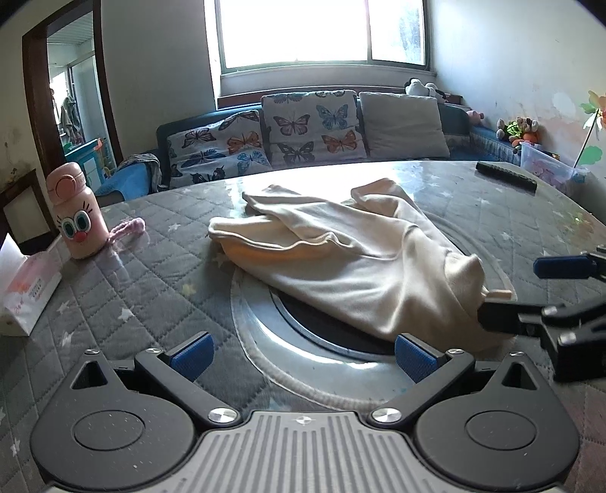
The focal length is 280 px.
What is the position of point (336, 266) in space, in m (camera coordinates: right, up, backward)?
(0.031, 0.000, -0.290)

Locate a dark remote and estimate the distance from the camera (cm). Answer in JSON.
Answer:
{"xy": [506, 177], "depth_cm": 50.4}

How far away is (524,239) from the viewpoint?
31.8 centimetres

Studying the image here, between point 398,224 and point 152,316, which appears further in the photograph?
point 398,224

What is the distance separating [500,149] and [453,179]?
1540mm

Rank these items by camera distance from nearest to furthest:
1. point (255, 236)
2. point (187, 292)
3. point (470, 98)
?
point (187, 292) → point (255, 236) → point (470, 98)

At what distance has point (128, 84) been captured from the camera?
1.36m

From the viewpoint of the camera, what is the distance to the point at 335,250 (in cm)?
29.8

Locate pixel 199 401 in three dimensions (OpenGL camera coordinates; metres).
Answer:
(-0.029, -0.036, -0.065)

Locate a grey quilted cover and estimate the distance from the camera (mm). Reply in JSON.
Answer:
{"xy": [151, 265], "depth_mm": 321}

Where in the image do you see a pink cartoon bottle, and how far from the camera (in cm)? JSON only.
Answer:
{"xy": [77, 212], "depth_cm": 31.1}

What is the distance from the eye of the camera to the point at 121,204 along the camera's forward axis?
20.28 inches

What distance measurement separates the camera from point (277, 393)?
18.7 centimetres

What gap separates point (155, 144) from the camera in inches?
65.23

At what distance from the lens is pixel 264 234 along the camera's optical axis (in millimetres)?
343

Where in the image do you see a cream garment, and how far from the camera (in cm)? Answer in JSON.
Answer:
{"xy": [341, 261], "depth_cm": 29.2}

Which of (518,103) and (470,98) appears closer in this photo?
(518,103)

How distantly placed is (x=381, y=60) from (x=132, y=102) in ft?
7.43

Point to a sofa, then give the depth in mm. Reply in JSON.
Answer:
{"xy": [303, 129], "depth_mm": 1579}

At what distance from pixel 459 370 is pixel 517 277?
0.27 metres

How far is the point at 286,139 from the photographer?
1597mm

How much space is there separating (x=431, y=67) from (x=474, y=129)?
1111 millimetres

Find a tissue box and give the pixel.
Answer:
(22, 292)
